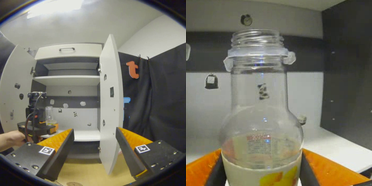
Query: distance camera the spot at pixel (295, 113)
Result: ~50.1 cm.
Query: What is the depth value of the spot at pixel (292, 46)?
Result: ~46.5 cm.
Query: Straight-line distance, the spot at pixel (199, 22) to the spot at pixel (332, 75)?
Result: ~40.6 cm.
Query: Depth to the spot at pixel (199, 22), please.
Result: ~36.2 cm.
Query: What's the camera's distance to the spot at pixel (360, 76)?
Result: ~37.3 cm.
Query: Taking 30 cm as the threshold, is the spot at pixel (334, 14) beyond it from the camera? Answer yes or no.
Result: Yes.
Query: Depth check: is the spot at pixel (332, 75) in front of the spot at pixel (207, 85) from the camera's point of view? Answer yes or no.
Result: No.
